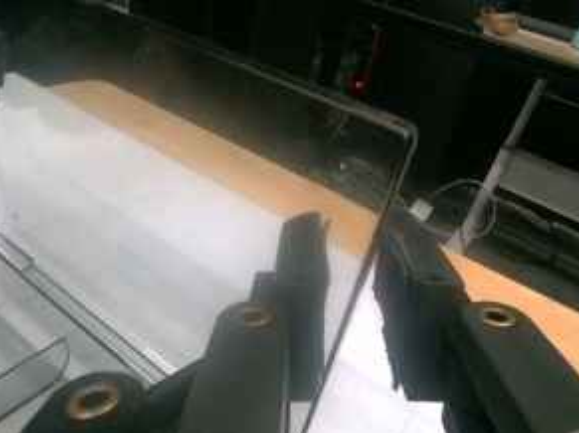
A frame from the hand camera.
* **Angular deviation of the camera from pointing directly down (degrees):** 60
